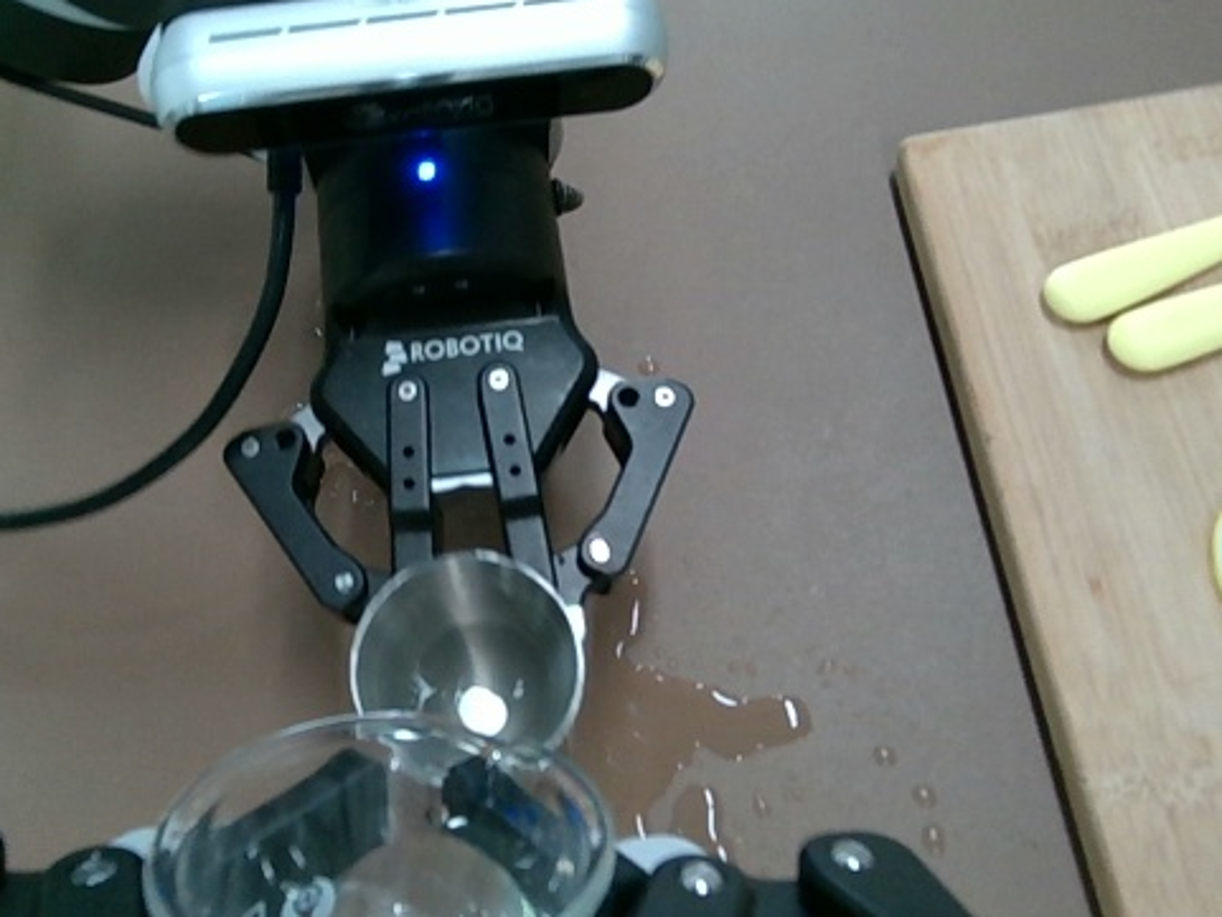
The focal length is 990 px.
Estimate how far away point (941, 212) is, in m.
0.36
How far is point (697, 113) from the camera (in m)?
0.42
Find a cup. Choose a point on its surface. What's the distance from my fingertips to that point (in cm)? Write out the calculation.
Where the fingertips would meet: at (424, 784), depth ≈ 16.4 cm
Cup: at (372, 872), depth ≈ 12.1 cm
Forward = object depth − fingertip depth = 12.1 − 16.4 = -4.3 cm
Right of the fingertips ≈ -0.4 cm
Down from the fingertips ≈ -0.5 cm
Total distance = √(forward² + right² + down²) = √((-4.3)² + (-0.4)² + (-0.5)²) = 4.3 cm
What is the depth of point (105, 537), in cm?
40.1
